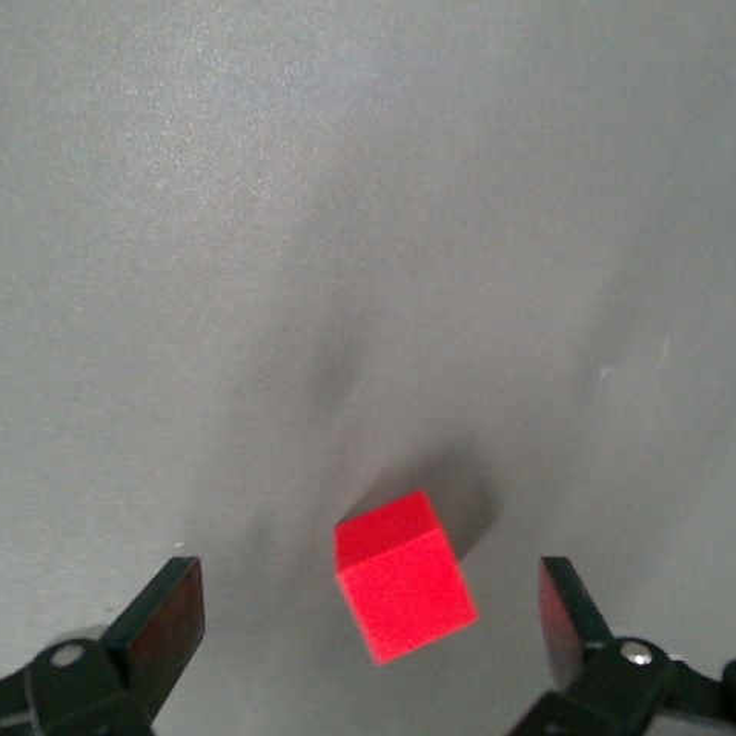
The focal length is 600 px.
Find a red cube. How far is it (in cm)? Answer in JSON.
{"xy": [401, 583], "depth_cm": 17.0}
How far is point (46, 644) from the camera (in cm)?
20.1
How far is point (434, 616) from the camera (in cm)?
17.3
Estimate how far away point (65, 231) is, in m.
0.184
